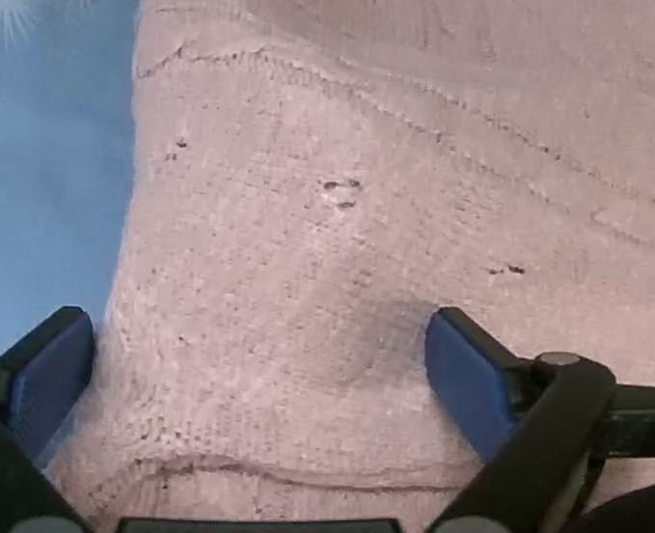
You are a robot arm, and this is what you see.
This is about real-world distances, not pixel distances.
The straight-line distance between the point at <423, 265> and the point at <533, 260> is 3.1 cm.
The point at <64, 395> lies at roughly 12.7 cm from the camera.
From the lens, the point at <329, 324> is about 15.0 cm away.
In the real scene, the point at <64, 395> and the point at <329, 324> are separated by 5.5 cm, point to point.
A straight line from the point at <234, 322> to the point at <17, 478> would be 7.9 cm long.
